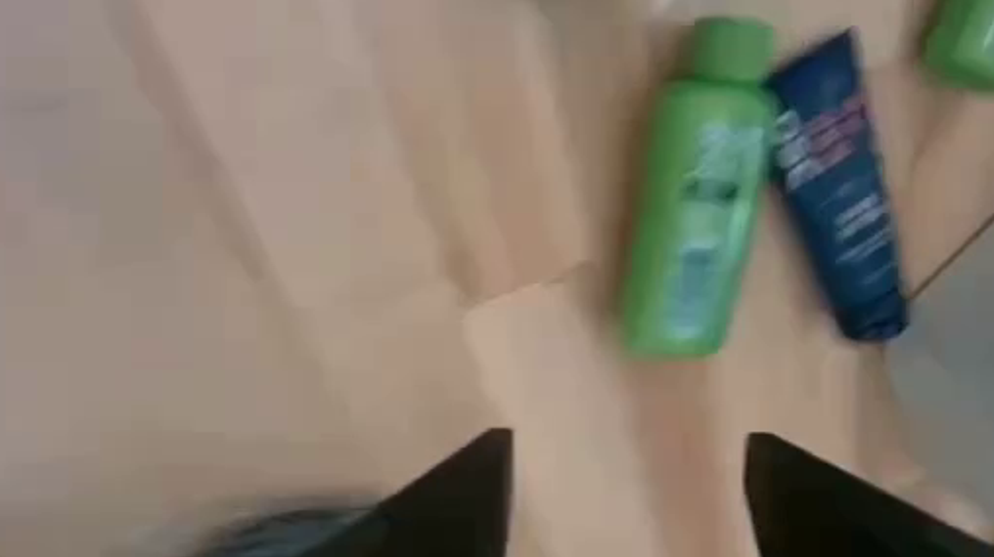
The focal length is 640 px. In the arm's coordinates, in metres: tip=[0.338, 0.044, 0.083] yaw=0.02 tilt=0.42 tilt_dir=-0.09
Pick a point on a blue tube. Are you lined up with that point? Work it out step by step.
Blue tube: pixel (828, 167)
Where the gripper would land: (476, 295)
Gap right in the picture ~ 0.114 m
Gap up in the picture ~ 0.034 m
Picture right, in the arm's axes = (cos(yaw), sin(yaw)) = (cos(0.02), sin(0.02)) = (1.000, 0.020)
Picture up, in the arm's axes = (-sin(yaw), cos(yaw)) = (-0.020, 1.000)
Move = gap right * picture right + gap up * picture up = 0.114 * (1.000, 0.020) + 0.034 * (-0.020, 1.000) = (0.113, 0.036) m
Goal = tip + move = (0.338, 0.044) + (0.113, 0.036) = (0.451, 0.080) m
Length of the move = sqrt(0.113**2 + 0.036**2) = 0.119 m
Lined up (within 0.02 m)? 0.119 >= 0.02, so no
